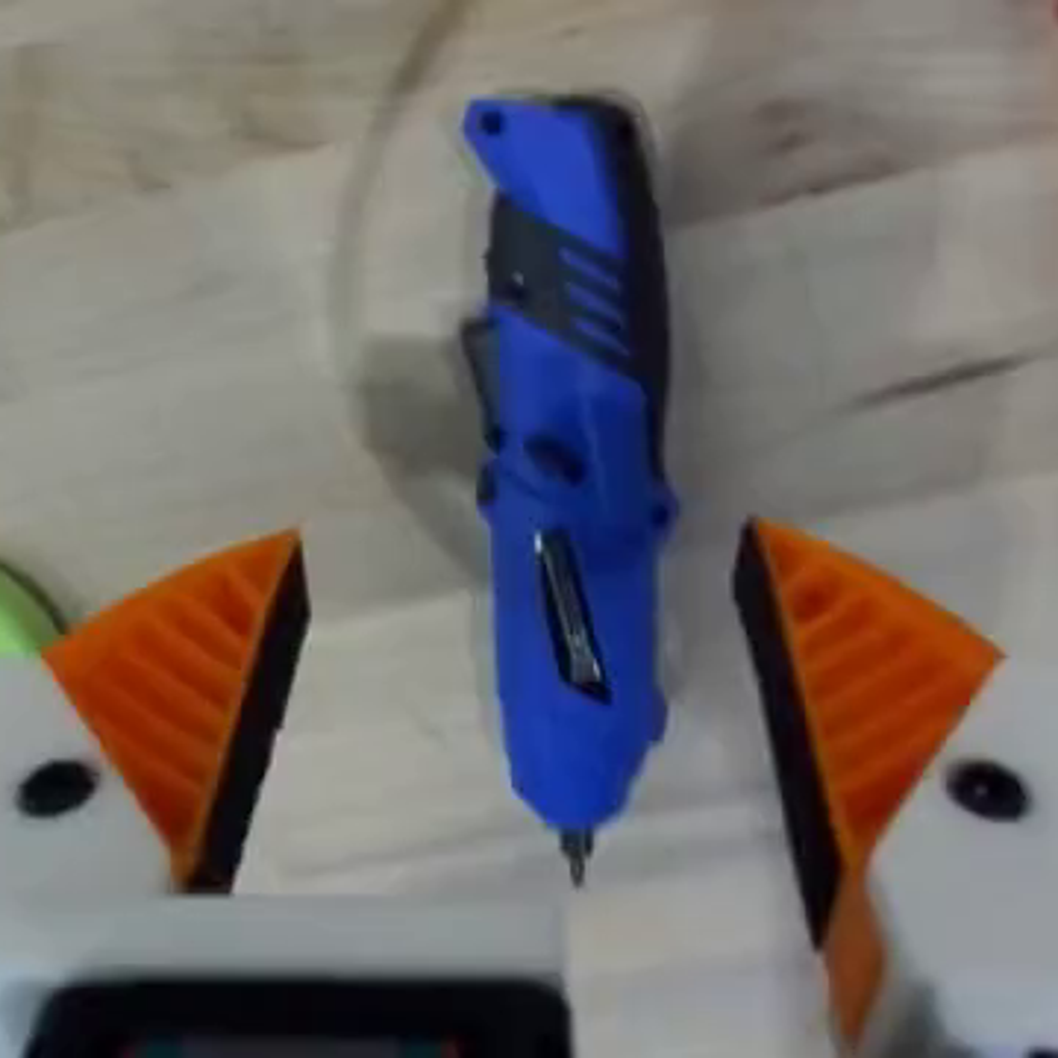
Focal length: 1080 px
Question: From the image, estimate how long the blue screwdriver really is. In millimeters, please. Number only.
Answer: 224

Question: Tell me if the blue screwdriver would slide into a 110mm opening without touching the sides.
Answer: yes

